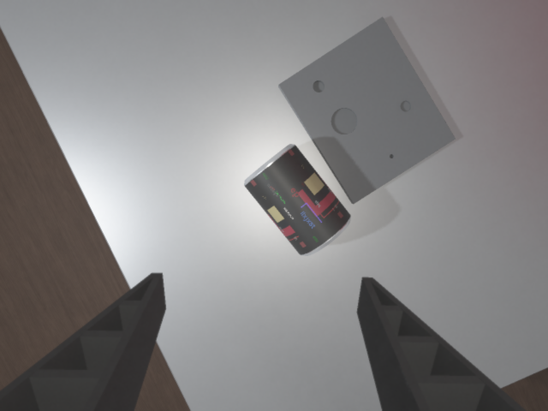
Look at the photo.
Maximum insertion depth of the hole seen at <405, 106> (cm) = 0.4
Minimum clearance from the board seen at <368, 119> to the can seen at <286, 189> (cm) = 2.0
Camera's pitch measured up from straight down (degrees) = 4
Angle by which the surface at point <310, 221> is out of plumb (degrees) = 84
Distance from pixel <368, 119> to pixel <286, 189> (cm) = 14.4
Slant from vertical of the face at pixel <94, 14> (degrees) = 90
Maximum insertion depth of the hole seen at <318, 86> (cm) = 0.7
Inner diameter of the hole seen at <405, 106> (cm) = 1.3
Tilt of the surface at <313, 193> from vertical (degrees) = 62
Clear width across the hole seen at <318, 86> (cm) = 1.4
